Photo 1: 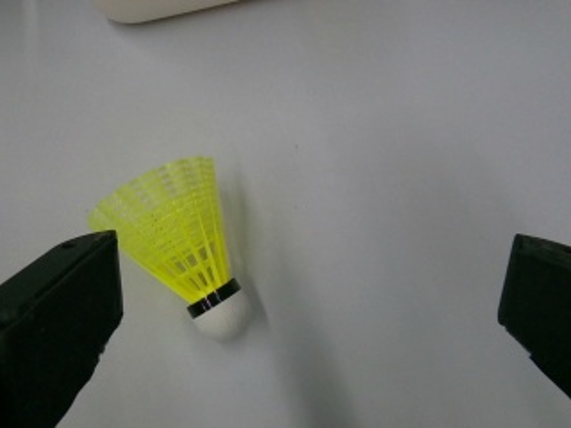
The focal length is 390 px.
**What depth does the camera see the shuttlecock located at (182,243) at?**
6.5 in

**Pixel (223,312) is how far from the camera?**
6.8 in

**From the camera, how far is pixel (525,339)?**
3.3 in

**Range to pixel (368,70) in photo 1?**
10.1 in

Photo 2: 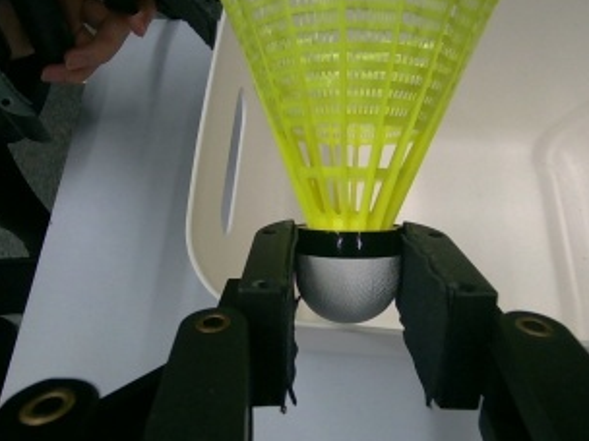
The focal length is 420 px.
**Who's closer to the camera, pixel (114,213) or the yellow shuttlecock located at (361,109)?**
the yellow shuttlecock located at (361,109)

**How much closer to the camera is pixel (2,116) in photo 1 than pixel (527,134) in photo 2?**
3.0 in

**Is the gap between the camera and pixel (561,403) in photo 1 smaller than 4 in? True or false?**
false

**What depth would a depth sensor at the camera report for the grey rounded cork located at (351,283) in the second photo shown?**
3.6 in

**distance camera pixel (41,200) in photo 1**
8.6 in

